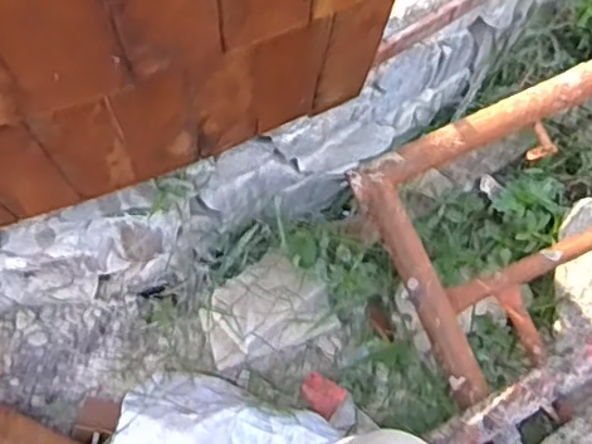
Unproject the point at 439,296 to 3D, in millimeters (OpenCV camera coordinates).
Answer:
(179, 93, 909)

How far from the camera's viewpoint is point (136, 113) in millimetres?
748

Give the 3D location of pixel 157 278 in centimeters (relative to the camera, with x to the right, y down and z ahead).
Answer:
(-23.2, 9.6, 122.3)

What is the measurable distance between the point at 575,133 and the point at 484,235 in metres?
0.260

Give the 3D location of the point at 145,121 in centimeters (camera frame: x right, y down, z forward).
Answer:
(-15.8, -10.5, 76.7)

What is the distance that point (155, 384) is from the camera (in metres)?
1.125

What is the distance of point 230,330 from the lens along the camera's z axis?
3.667ft

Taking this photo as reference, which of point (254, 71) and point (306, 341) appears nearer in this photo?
point (254, 71)

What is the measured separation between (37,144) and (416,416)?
0.692 m

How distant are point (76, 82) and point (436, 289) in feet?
1.717

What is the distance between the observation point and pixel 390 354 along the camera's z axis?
109.9 centimetres

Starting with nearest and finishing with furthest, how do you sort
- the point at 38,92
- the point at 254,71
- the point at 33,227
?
the point at 38,92
the point at 254,71
the point at 33,227

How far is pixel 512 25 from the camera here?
1.162 metres

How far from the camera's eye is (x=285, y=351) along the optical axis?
1.150 metres

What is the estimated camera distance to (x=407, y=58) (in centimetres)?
101.3

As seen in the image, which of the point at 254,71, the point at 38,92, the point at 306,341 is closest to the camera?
the point at 38,92

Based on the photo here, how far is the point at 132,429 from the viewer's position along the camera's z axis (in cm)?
106.1

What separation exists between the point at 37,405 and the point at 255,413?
36.6cm

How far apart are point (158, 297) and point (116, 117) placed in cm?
54.6

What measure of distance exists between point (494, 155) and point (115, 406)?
750 mm

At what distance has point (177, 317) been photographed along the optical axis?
119.5cm

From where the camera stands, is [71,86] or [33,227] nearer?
[71,86]

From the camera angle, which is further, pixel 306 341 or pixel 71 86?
pixel 306 341
